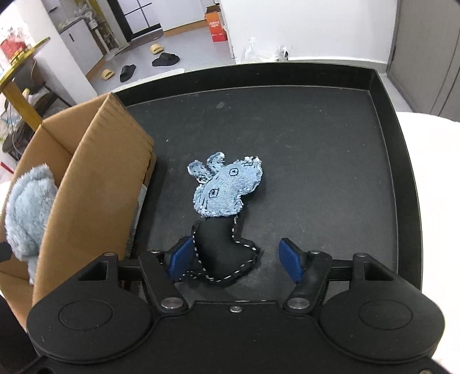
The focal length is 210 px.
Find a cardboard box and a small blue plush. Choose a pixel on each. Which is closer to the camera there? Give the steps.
Cardboard box: at (213, 16), depth ≈ 114.4 cm
Small blue plush: at (221, 188), depth ≈ 16.3 cm
Depths: 16.3 < 114.4
Closer to the camera: small blue plush
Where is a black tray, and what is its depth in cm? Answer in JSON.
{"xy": [336, 190], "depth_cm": 16.4}
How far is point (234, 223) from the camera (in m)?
0.158
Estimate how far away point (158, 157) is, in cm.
22.3
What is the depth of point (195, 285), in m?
0.149
